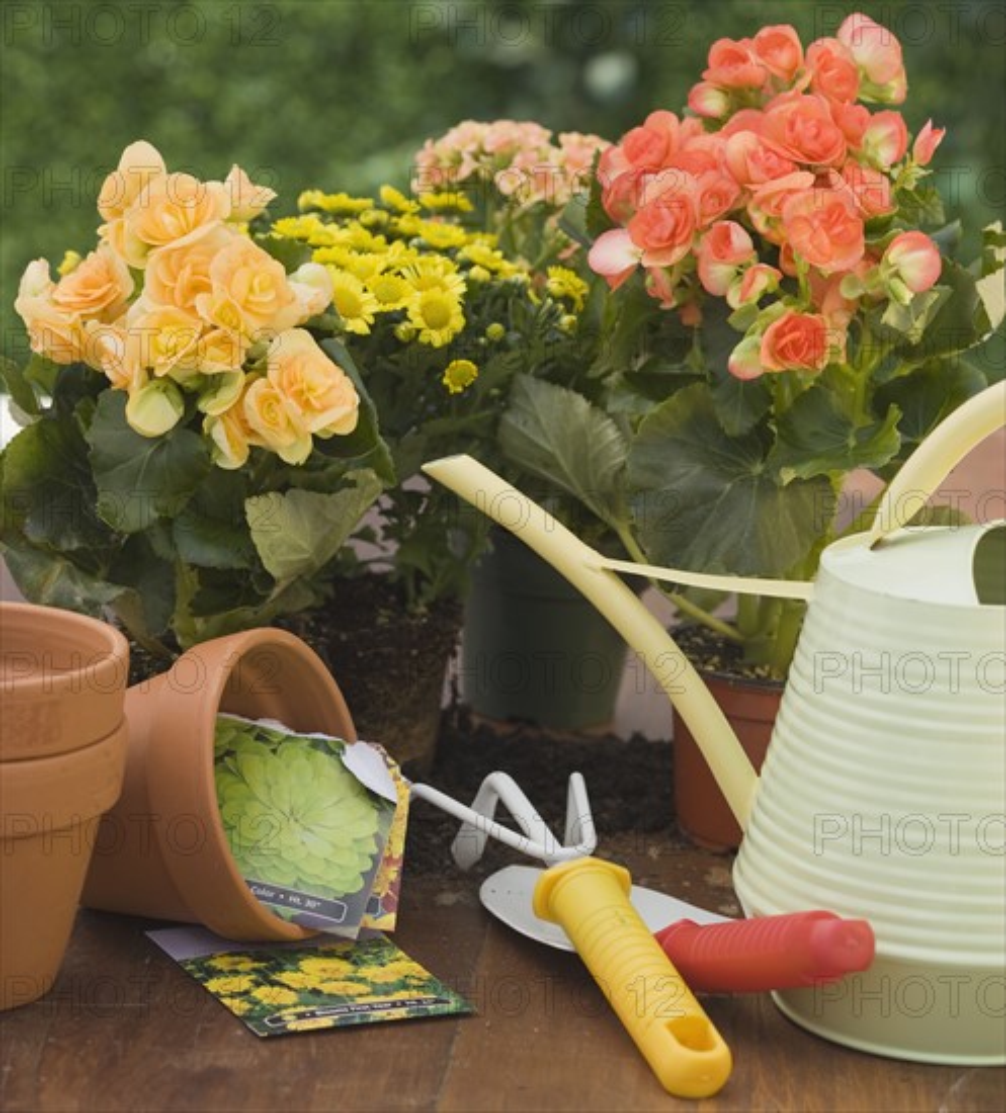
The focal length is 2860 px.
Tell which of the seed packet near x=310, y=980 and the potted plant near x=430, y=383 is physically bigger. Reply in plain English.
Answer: the potted plant
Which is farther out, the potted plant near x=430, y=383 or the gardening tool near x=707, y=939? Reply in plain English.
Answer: The potted plant lies farther out.
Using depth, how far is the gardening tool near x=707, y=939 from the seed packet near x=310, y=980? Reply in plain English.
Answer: Roughly 0.5 ft.
